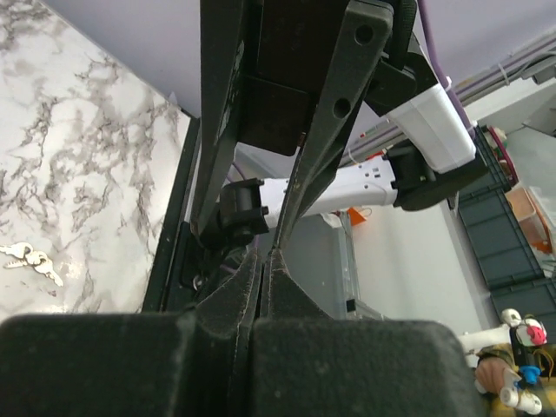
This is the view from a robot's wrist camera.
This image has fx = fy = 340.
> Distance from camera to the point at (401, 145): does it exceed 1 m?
Nope.
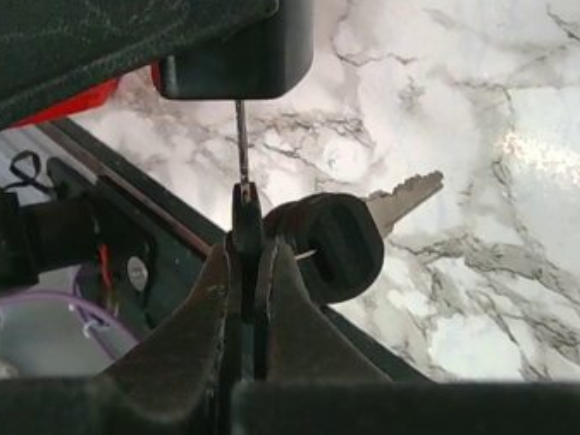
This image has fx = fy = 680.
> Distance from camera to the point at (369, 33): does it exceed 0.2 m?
Yep.
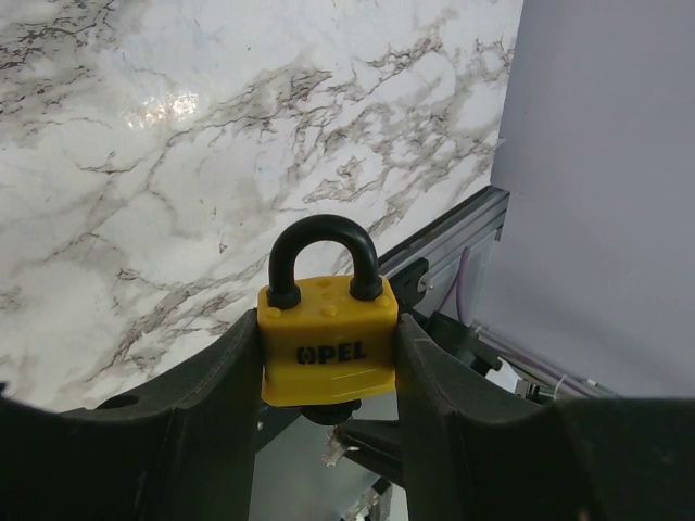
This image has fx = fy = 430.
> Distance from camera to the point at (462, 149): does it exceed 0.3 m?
Yep.
